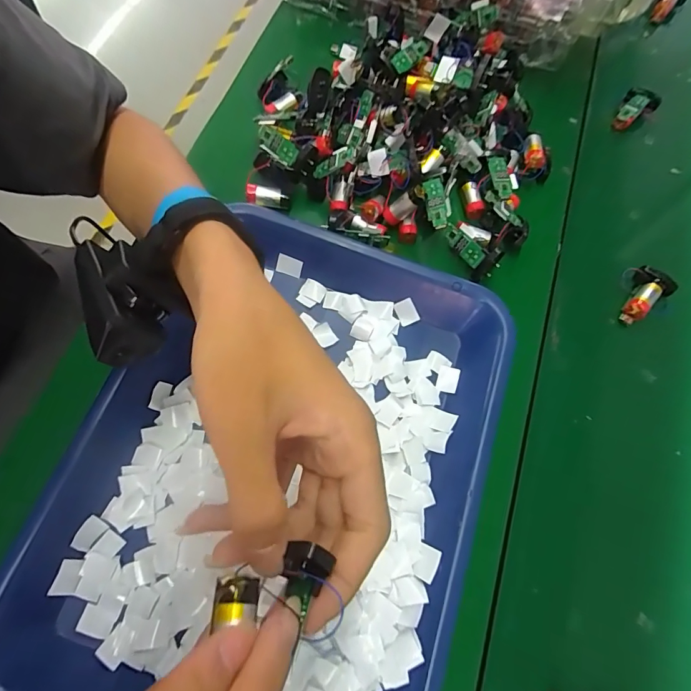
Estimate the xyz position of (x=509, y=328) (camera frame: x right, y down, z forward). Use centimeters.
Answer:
(12.2, -1.3, 31.7)

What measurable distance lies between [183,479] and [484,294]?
25.2 centimetres

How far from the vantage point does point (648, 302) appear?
1.178 ft

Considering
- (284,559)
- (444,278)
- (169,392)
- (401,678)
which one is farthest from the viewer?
(444,278)

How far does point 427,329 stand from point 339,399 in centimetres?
19.3

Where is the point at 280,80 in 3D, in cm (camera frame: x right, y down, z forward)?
(-6.3, -25.4, 41.0)

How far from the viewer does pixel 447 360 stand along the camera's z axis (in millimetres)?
331

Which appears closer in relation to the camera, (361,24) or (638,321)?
(638,321)

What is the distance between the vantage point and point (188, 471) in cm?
27.6

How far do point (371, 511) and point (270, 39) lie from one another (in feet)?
1.704

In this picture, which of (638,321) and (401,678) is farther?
(638,321)

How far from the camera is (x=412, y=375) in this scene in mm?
323

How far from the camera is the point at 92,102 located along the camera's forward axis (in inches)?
10.07

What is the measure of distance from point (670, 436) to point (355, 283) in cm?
27.4

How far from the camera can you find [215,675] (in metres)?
0.110

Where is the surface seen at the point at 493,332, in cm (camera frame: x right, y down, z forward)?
(11.0, -0.9, 31.7)

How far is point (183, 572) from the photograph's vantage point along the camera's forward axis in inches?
9.99

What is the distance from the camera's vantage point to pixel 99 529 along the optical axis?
258 millimetres

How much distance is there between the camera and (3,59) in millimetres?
203

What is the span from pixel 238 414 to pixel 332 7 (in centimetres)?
47.7

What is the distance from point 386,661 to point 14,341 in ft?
1.076

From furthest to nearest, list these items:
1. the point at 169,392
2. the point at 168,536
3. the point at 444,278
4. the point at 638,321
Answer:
1. the point at 638,321
2. the point at 444,278
3. the point at 169,392
4. the point at 168,536
